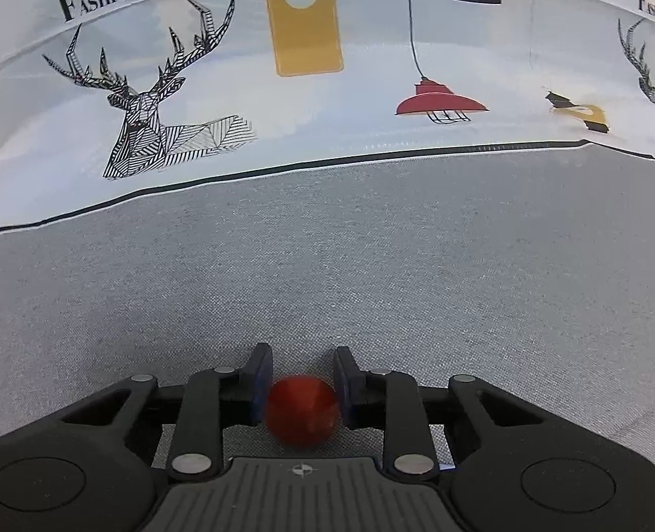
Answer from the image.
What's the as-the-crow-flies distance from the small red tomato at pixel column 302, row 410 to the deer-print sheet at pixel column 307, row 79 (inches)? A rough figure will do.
around 11 in
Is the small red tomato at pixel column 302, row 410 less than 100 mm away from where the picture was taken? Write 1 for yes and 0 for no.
0
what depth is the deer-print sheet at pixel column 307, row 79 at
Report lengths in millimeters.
around 305 mm
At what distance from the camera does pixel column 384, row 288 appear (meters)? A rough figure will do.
around 0.19 m
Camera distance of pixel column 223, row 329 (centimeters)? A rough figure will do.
around 18 cm
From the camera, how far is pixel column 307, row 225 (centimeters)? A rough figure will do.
around 22 cm
